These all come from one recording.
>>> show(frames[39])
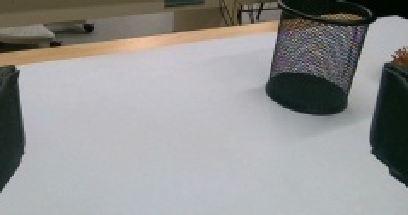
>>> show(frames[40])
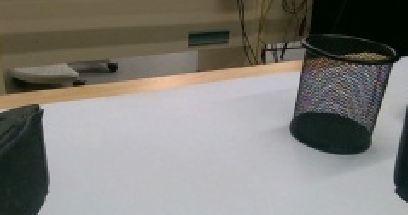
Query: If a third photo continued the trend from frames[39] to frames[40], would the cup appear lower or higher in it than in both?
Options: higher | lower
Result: lower
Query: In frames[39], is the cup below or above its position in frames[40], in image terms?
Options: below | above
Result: above
